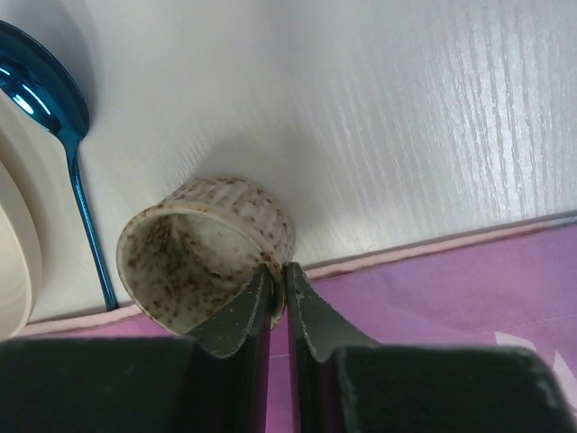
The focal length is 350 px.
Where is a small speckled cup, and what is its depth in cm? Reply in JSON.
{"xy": [191, 250], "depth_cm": 17.5}
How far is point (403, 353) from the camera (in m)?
0.033
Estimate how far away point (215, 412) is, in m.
0.038
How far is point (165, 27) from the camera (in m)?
0.131
